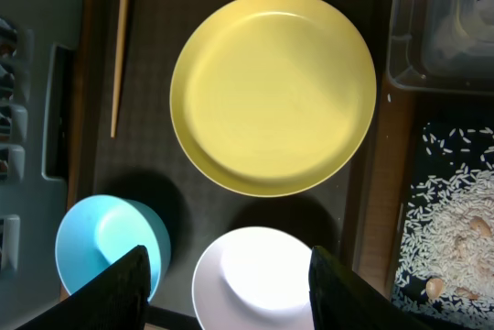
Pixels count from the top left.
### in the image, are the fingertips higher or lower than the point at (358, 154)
lower

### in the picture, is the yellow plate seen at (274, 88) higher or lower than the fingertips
higher

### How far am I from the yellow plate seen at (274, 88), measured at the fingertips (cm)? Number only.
22

